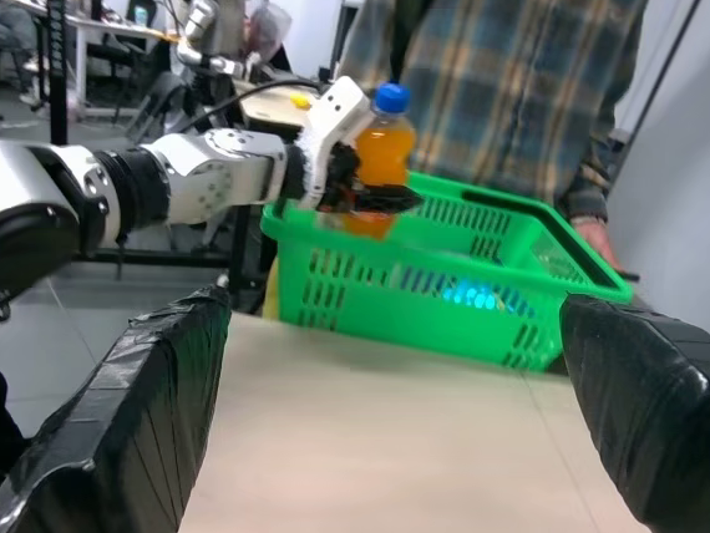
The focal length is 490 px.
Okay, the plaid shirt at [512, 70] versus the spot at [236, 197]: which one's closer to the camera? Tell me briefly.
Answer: The spot at [236, 197] is closest.
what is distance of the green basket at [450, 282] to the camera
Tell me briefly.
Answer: It's 503 mm away.
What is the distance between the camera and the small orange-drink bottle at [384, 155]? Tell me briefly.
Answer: Approximately 447 mm.
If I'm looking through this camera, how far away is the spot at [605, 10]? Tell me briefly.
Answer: Roughly 707 mm.
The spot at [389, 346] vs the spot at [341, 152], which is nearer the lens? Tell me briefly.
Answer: Going with the spot at [341, 152].
